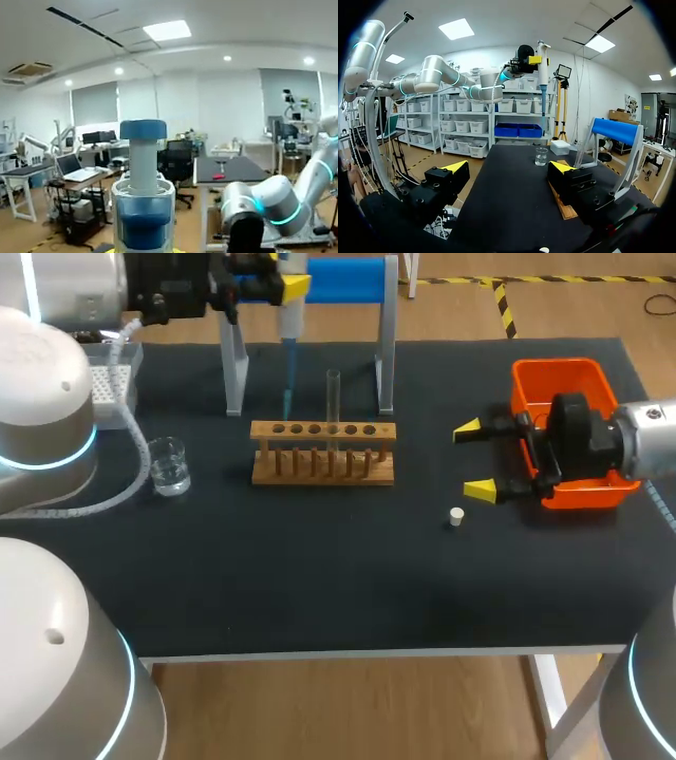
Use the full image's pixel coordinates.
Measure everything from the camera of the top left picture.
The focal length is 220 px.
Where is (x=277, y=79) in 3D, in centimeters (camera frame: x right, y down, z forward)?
(267.7, -124.8, 491.0)

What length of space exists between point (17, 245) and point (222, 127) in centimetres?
467.7

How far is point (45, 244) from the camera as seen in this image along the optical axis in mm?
1960

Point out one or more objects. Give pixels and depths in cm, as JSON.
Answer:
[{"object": "pipette", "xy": [144, 252], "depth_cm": 6.9}]

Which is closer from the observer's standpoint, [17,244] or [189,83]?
[17,244]

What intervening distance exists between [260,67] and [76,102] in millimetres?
5036

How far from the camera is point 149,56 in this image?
395.6cm

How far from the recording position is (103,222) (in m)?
2.557

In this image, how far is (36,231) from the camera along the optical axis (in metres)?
2.243

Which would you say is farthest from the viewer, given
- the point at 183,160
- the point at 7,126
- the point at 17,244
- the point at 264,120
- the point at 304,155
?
the point at 264,120

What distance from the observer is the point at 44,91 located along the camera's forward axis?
529.1 centimetres

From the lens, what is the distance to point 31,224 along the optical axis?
2.451 metres

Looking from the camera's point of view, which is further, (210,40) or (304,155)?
(304,155)

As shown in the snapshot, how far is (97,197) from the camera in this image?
2.704 metres

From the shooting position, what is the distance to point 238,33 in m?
3.189

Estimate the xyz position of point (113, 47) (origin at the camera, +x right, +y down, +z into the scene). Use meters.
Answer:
(-0.903, -1.380, 3.527)

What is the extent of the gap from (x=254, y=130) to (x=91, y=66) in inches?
153.58

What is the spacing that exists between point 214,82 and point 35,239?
4777mm
